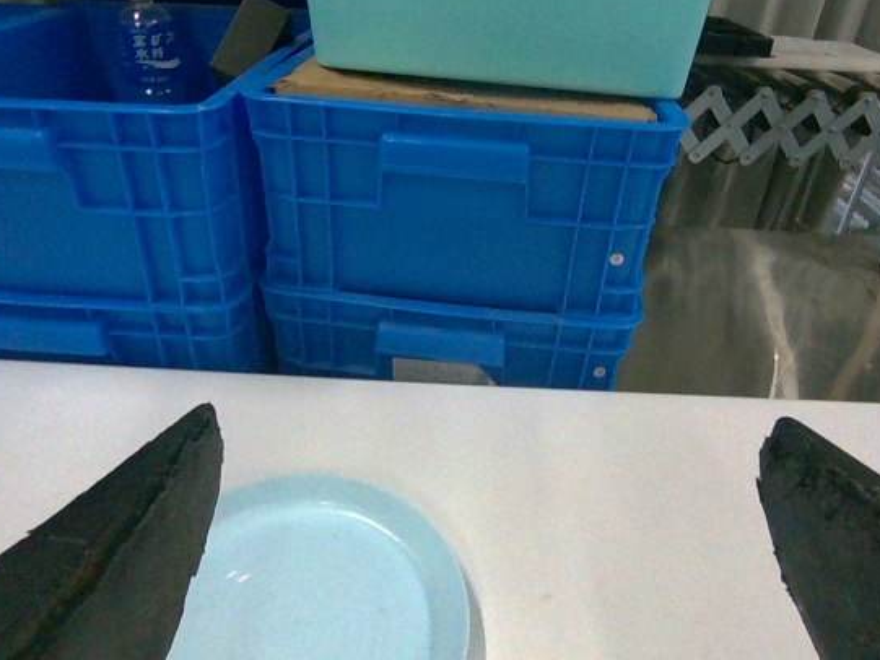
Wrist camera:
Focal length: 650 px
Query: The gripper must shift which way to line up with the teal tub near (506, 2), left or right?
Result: right
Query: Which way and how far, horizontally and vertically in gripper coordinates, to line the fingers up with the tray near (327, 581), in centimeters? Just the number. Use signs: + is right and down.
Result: (-6.8, 25.0)
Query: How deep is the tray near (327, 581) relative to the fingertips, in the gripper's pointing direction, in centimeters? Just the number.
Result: 14.9
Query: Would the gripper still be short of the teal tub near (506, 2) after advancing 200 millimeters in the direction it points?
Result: Yes.
